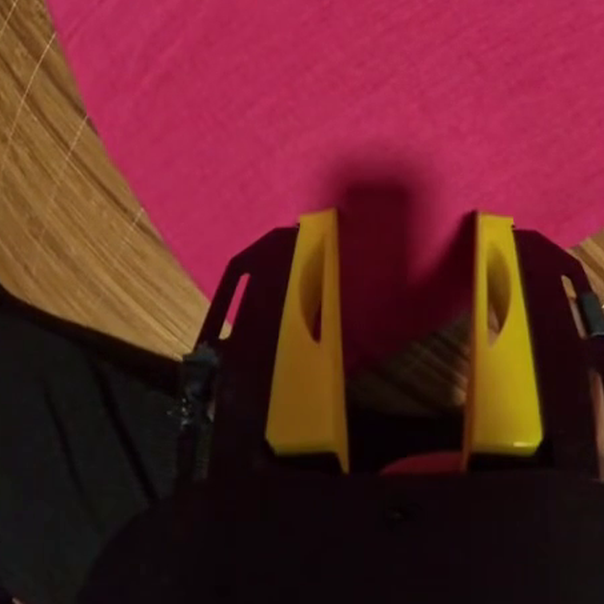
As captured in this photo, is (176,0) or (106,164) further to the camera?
(106,164)

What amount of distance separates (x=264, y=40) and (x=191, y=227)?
0.134 m

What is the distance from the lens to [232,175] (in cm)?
23.4

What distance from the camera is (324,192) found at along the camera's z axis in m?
0.220

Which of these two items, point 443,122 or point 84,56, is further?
point 84,56

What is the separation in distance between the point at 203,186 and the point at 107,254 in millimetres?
119

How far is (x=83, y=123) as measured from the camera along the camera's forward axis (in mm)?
259

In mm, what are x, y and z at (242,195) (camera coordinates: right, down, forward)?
(-41, -68, 238)

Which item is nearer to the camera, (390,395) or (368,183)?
(368,183)

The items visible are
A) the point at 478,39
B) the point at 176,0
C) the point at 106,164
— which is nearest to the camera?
the point at 478,39

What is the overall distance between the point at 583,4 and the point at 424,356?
10.15 inches

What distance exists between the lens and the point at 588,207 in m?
0.174

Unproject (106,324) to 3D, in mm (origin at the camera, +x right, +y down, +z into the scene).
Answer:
(-184, 26, 333)

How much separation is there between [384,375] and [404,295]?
0.068 m

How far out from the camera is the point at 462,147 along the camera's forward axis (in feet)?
0.609

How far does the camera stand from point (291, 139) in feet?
0.699

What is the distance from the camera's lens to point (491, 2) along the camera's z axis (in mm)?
145

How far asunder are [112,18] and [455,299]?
0.323 m

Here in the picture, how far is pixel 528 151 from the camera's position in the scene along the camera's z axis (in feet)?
0.571

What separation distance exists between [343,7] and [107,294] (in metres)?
0.291

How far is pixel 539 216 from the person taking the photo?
0.613 feet

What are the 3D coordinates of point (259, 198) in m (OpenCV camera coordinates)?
(-0.029, -0.065, 0.235)

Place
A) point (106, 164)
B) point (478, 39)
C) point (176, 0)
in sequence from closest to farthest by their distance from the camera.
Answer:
point (478, 39)
point (176, 0)
point (106, 164)
